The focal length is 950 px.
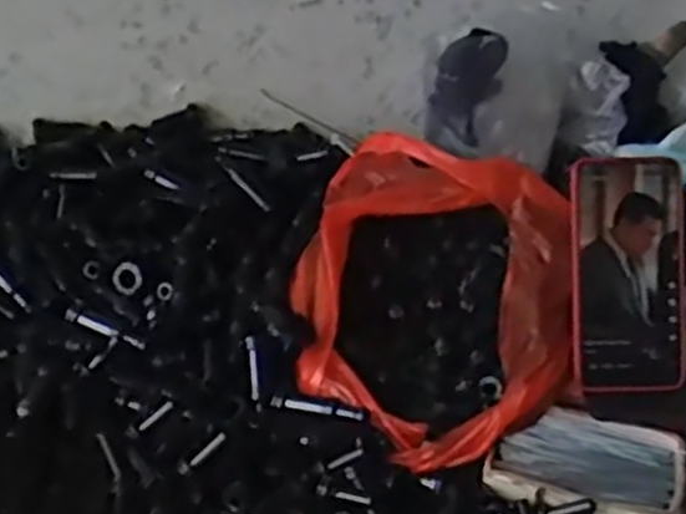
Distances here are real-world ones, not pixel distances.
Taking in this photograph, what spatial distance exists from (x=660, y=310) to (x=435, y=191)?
0.22 m

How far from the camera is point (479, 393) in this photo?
0.69m

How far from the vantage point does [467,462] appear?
636 mm

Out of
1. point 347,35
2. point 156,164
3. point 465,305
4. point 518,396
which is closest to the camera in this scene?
point 518,396

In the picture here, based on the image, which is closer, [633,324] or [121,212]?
[633,324]

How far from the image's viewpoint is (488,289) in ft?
2.42

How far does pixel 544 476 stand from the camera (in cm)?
64.4

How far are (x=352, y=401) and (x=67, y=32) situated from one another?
1.424 feet

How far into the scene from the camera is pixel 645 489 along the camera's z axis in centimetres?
63.7

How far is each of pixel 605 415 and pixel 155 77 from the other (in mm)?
509

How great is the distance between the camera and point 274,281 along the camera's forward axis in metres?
0.73

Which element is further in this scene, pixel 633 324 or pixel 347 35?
pixel 347 35

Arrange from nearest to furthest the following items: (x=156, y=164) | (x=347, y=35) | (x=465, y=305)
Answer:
1. (x=465, y=305)
2. (x=156, y=164)
3. (x=347, y=35)

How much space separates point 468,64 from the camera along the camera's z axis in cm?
84.9

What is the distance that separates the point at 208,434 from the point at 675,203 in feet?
1.18

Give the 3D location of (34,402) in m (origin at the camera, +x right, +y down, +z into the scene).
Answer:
(-0.211, 0.100, 0.653)

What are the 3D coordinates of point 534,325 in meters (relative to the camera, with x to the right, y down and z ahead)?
(0.135, 0.048, 0.671)

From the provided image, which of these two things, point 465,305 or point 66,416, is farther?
point 465,305

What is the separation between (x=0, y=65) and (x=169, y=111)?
156 mm

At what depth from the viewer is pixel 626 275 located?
0.67 m

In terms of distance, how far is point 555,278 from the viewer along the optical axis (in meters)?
0.71

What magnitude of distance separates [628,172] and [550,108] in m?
0.27

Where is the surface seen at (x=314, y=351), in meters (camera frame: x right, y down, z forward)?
(-0.021, 0.068, 0.686)
